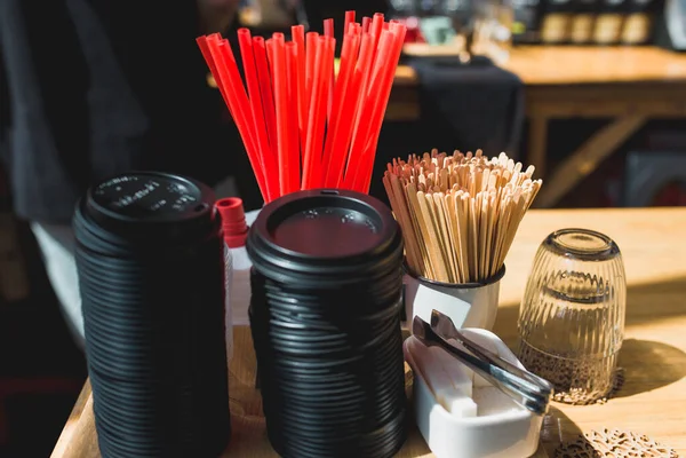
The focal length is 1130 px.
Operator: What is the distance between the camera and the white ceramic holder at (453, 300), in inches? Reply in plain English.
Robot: In camera coordinates, the white ceramic holder at (453, 300) has a depth of 29.8 in.
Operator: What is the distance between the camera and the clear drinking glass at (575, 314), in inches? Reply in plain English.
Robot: In camera coordinates, the clear drinking glass at (575, 314) has a depth of 30.0 in.
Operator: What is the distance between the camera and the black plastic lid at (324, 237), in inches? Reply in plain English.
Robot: In camera coordinates, the black plastic lid at (324, 237) has a depth of 25.9 in.
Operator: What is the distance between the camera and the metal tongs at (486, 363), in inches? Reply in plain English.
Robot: In camera coordinates, the metal tongs at (486, 363) has a depth of 27.0 in.
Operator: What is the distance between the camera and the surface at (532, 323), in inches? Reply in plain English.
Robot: In camera coordinates, the surface at (532, 323) has a depth of 30.9 in.
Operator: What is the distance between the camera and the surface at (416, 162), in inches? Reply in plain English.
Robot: In camera coordinates, the surface at (416, 162) has a depth of 30.0 in.
